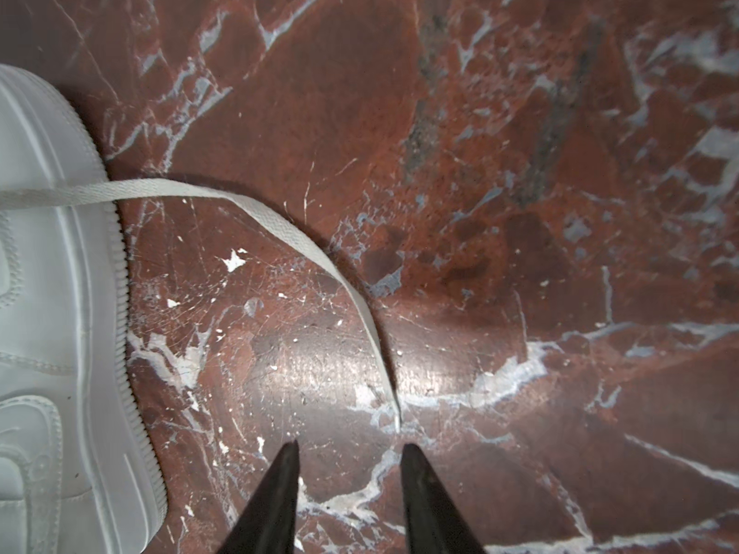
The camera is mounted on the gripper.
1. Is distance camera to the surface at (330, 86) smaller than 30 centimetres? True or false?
true
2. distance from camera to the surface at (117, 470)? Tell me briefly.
17.4 centimetres.
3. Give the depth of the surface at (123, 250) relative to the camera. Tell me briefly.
16.6 centimetres, roughly.
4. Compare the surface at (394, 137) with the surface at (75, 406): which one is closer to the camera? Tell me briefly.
Closer: the surface at (394, 137)
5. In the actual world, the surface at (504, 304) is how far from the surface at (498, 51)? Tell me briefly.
The distance is about 8.4 centimetres.
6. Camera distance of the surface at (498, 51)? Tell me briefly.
10.9 centimetres or so.
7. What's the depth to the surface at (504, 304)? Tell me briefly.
The depth is 12.7 centimetres.
